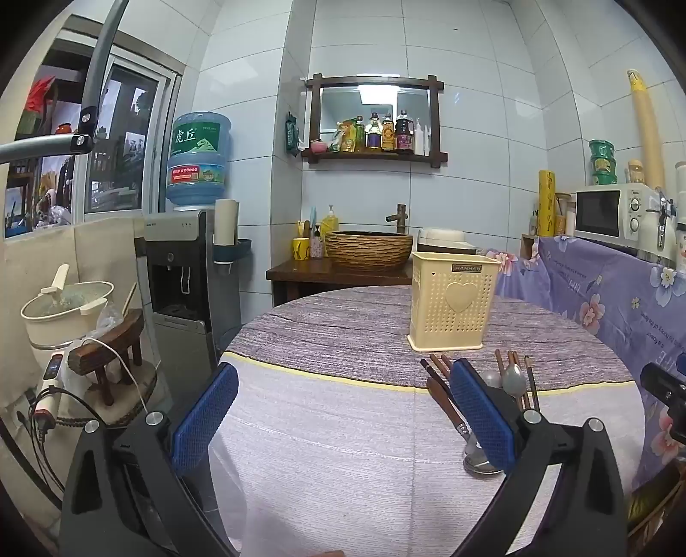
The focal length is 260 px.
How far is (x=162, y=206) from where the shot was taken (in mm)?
958

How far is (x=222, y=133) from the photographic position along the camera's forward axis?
2.798ft

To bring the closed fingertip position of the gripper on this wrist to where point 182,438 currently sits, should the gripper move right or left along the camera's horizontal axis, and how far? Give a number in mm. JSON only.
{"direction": "left", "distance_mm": 46}

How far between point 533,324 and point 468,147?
1.147 metres

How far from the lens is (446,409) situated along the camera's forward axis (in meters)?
0.268

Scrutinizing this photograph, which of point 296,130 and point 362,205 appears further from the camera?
point 362,205

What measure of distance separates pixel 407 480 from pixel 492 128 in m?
1.665

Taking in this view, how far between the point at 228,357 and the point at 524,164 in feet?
5.573

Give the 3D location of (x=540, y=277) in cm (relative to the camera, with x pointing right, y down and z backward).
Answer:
(83.4, -4.5, -89.0)

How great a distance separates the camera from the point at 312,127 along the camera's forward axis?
1.275 m

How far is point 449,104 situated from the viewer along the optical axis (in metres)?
1.145

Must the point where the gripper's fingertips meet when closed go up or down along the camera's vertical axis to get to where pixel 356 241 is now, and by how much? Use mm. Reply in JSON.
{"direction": "up", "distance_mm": 212}

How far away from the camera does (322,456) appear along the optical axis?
21.1 centimetres

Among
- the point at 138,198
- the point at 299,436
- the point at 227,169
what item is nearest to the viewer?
the point at 299,436

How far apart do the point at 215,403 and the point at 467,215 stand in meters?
1.490

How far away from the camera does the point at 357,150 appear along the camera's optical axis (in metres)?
1.226

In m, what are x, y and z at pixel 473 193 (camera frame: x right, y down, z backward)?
(0.720, -0.519, -1.266)

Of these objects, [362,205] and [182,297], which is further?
[362,205]

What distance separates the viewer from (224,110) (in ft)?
3.095

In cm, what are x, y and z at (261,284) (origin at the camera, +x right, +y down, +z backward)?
(-36.3, -1.2, -112.9)

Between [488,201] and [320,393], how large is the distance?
4.633 ft

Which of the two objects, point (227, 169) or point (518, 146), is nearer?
point (227, 169)

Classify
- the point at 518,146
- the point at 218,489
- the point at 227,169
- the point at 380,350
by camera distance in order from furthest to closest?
the point at 518,146, the point at 227,169, the point at 380,350, the point at 218,489

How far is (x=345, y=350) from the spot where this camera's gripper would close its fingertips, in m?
0.297

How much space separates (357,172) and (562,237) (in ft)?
3.617

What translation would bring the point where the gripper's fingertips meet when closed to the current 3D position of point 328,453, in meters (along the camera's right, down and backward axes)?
(-0.014, 0.124, -0.084)

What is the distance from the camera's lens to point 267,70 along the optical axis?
0.869 m
